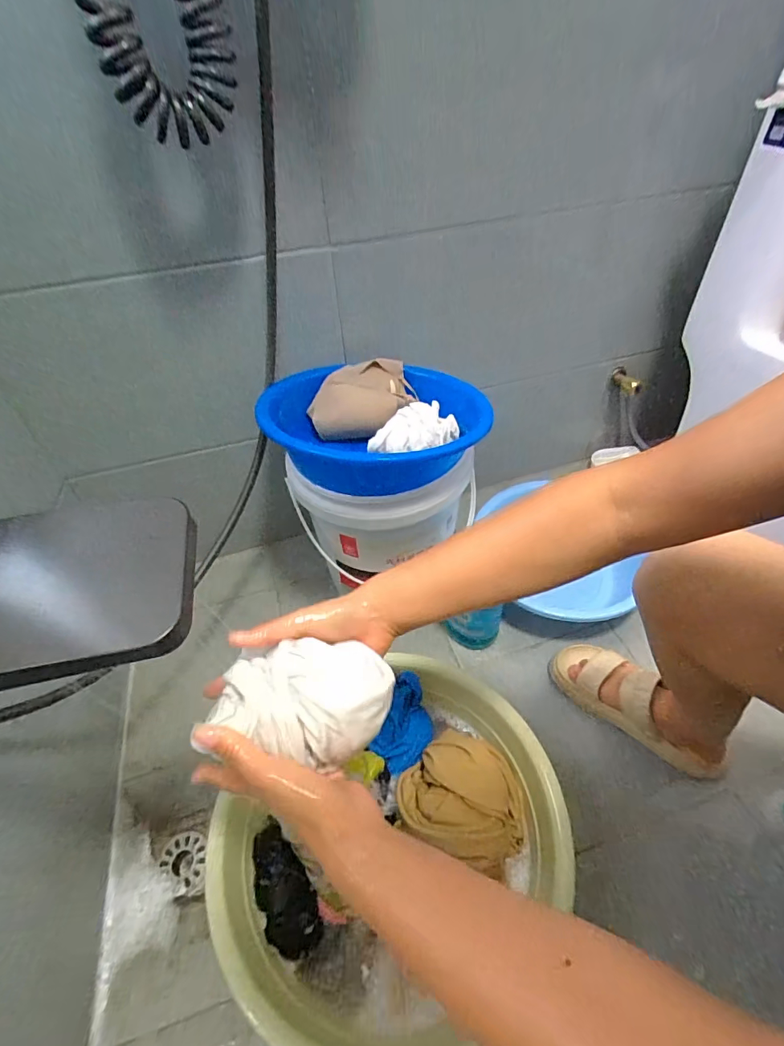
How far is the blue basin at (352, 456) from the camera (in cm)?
71.2
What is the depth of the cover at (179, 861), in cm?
65.5
